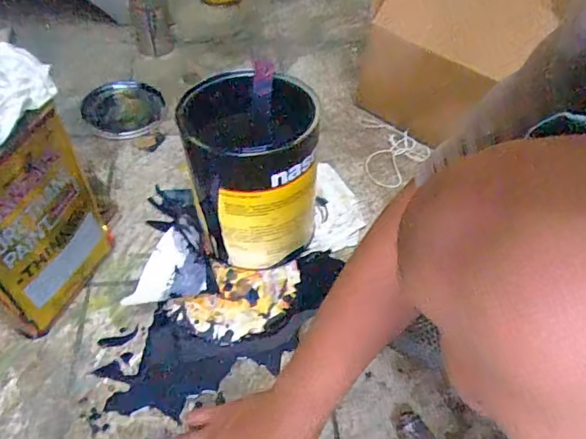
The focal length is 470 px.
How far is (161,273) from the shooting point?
56.8 cm

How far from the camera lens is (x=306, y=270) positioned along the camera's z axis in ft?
2.143

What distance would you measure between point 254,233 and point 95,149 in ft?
1.178

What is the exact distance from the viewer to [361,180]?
784 mm

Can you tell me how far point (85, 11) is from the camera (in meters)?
1.049

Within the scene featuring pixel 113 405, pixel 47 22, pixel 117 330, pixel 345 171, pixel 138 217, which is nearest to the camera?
pixel 113 405

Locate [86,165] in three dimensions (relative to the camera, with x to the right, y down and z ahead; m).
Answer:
(-0.326, -0.085, 0.732)

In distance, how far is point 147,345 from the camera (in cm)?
57.7

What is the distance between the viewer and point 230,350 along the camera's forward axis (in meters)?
0.574

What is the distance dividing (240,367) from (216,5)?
824 millimetres

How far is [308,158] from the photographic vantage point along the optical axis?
53.6 cm

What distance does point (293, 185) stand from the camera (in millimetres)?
543

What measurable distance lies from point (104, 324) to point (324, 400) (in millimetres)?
293

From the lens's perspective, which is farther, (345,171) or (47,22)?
(47,22)

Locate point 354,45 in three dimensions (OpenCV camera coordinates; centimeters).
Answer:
(13.6, -38.8, 105.3)

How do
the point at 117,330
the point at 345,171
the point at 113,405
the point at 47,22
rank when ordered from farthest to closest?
1. the point at 47,22
2. the point at 345,171
3. the point at 117,330
4. the point at 113,405

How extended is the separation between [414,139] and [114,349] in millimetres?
592

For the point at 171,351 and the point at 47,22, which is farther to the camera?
the point at 47,22

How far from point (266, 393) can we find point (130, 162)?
44.1 centimetres

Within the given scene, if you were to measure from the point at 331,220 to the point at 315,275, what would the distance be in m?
0.095

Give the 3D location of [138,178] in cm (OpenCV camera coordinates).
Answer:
(-25.1, -6.7, 75.5)

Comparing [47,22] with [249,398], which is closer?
[249,398]

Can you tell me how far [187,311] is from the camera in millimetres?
595
